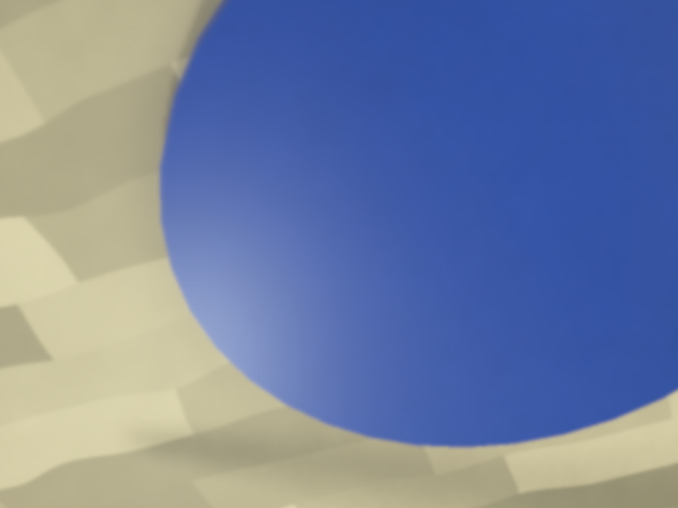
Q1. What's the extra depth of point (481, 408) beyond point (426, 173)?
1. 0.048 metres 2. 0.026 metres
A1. 2. 0.026 metres

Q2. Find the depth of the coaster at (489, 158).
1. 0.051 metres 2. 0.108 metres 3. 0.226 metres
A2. 2. 0.108 metres

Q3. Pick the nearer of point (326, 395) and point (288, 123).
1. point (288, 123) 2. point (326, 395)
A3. 1. point (288, 123)

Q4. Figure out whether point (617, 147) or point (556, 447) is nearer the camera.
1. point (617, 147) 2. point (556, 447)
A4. 1. point (617, 147)

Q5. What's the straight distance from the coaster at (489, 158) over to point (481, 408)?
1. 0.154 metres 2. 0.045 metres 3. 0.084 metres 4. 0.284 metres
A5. 2. 0.045 metres

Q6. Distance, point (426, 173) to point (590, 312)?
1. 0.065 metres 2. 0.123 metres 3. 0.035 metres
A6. 3. 0.035 metres

